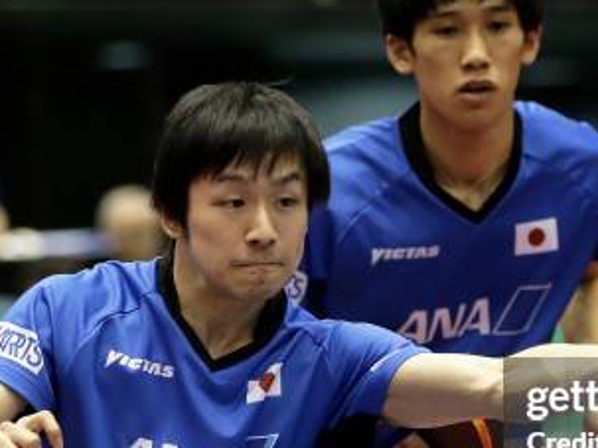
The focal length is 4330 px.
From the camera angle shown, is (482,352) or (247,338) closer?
(247,338)

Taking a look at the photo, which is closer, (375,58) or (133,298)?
(133,298)

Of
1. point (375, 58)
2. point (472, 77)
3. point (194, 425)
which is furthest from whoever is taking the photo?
point (375, 58)

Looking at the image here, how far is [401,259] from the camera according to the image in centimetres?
921

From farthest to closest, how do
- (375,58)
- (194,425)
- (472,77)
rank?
1. (375,58)
2. (472,77)
3. (194,425)

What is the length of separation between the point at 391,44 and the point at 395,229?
0.43 meters

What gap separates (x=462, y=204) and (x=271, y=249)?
2.09 m

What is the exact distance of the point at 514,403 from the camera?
7334 mm

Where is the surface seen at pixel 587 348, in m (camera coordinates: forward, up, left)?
(7.48, -0.22, -0.50)

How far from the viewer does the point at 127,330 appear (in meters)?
7.55

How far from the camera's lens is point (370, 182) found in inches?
365

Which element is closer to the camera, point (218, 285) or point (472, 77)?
point (218, 285)

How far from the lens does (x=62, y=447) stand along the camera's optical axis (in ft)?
23.3

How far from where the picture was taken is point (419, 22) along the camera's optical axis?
30.0ft

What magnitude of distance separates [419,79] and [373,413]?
5.06 ft

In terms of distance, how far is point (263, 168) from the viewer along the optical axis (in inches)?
288

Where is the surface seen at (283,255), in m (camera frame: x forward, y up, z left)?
(7.30, -0.05, 0.03)

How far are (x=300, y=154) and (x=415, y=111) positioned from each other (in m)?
2.13

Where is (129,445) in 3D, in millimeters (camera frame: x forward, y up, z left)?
(7398, -378, 290)

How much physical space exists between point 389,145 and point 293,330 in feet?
5.61

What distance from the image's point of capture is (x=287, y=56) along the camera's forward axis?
4082 centimetres

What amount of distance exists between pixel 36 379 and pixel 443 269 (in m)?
2.10

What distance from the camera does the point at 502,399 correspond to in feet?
24.4
